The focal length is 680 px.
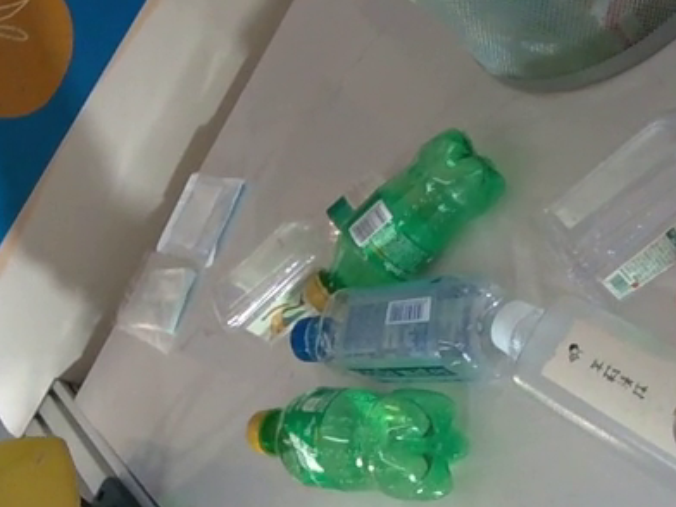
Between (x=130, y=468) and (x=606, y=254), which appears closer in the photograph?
(x=606, y=254)

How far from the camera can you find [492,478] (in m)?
0.381

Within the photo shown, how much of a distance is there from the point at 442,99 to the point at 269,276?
0.201 m

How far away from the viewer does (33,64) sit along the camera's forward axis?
72.5 centimetres

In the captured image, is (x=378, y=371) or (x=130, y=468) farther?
(x=130, y=468)

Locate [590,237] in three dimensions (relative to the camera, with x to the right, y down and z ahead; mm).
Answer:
(136, -9, 354)

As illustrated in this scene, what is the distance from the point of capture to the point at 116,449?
0.672 m

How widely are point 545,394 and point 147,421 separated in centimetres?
44.1

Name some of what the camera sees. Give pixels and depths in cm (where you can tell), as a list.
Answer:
- flat white-labelled bottle (657,404): 27.7 cm
- clear blue-capped bottle (399,330)

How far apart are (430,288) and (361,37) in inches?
14.67

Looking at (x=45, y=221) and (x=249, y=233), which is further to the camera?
(x=45, y=221)

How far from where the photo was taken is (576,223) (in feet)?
1.191

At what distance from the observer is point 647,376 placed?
0.284 m

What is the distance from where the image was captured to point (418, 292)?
1.317 feet

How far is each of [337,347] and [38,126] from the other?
1.578 ft

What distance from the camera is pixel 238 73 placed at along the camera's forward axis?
0.863m

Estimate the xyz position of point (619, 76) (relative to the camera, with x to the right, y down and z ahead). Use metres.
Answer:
(0.188, -0.118, 0.432)

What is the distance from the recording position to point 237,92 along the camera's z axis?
85.2 centimetres
